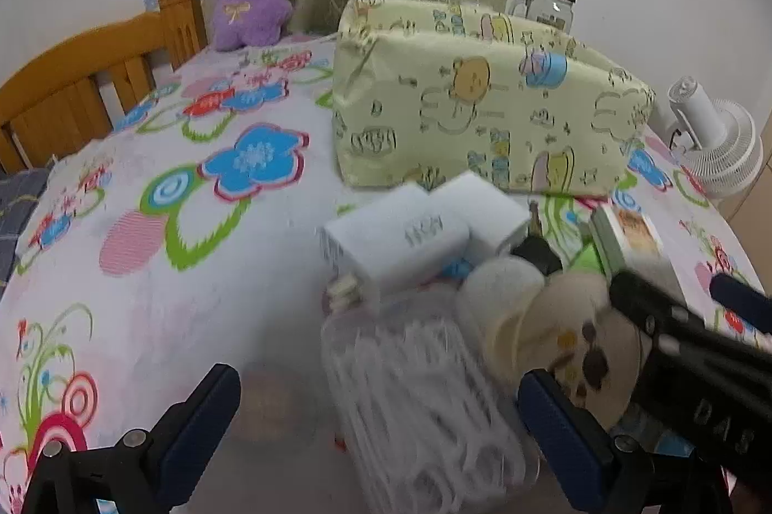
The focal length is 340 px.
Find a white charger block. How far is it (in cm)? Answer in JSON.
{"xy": [394, 242], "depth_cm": 14.7}
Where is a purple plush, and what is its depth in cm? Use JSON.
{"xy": [254, 6], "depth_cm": 37.0}
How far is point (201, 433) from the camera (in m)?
0.077
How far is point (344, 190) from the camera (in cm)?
20.6
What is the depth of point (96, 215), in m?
0.194
